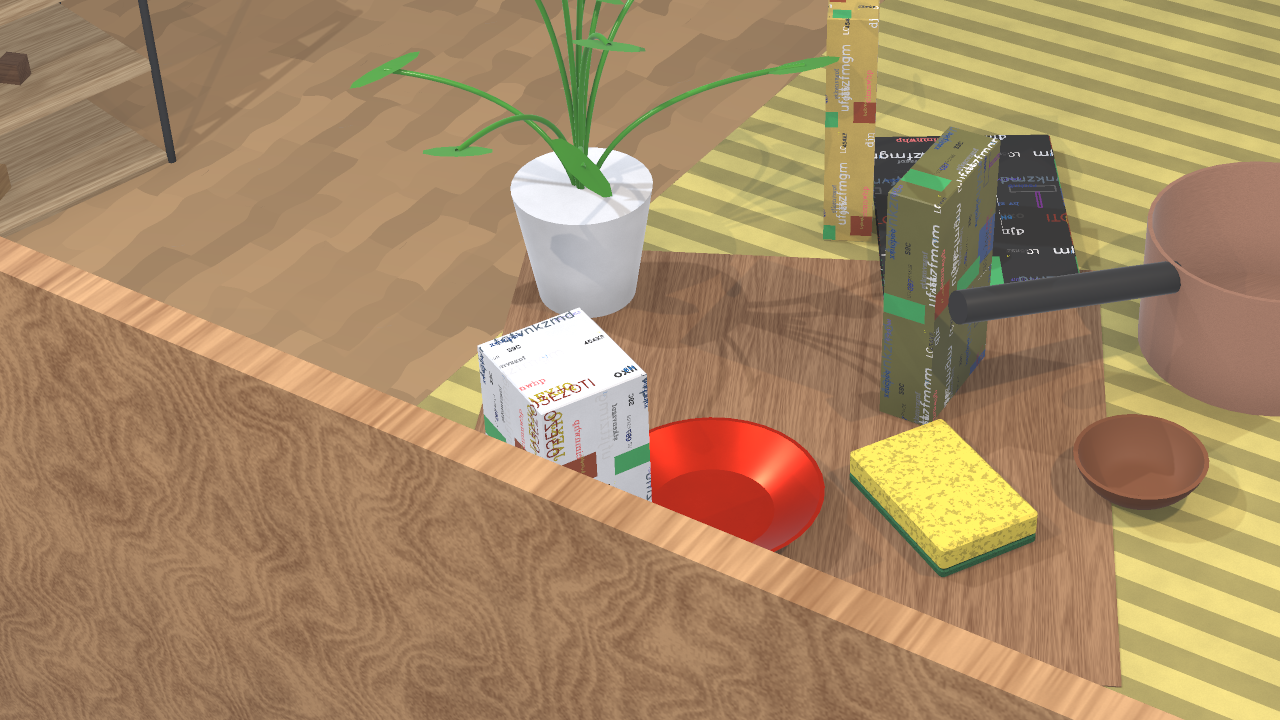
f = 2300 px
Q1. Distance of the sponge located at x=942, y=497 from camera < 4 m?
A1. yep

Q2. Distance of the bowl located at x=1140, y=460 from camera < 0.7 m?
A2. nope

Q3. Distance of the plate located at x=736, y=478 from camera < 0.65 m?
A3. nope

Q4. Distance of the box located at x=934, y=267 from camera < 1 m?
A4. nope

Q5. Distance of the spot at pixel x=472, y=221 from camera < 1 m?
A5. nope

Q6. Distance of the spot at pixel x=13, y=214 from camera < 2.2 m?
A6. nope

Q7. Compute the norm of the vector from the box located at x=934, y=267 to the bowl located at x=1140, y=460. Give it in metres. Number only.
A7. 0.19

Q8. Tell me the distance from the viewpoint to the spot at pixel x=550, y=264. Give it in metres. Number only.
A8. 1.62

